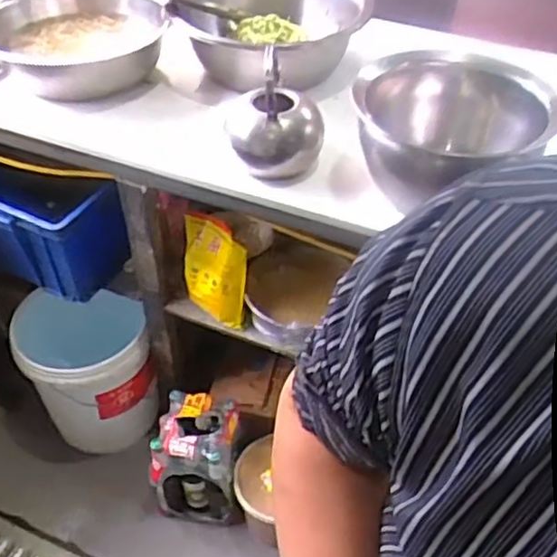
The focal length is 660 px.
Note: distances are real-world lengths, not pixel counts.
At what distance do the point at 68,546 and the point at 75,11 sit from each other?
3.936 ft

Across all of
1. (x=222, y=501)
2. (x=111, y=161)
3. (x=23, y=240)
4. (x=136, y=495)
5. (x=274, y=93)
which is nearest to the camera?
(x=274, y=93)

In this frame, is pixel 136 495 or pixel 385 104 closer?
pixel 385 104

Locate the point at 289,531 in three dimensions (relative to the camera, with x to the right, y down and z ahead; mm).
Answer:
(8, 178, 459)

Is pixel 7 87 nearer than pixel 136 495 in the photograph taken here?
Yes

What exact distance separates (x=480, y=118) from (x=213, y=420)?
2.818ft

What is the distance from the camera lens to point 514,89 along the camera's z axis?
1034 millimetres

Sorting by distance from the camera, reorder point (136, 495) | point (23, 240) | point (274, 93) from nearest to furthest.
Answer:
point (274, 93)
point (23, 240)
point (136, 495)

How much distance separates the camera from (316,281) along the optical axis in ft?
4.632

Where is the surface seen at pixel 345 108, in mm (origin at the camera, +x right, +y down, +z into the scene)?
(134, -336, 1303)

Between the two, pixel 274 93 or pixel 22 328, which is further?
pixel 22 328

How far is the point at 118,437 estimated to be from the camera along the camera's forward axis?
5.393 ft

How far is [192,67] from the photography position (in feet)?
4.396

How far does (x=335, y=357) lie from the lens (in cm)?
38.5

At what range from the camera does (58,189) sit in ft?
4.700

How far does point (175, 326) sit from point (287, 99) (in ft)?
2.104

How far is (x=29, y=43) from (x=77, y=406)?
79.8 centimetres

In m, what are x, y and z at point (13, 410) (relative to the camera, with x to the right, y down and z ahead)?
(-0.677, 0.338, 1.677)

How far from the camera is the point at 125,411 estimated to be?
1.590 meters

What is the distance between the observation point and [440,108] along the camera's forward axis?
108.1cm

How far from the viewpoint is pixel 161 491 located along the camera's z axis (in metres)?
1.495

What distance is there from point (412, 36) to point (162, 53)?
1.746 feet

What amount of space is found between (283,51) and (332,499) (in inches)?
35.02
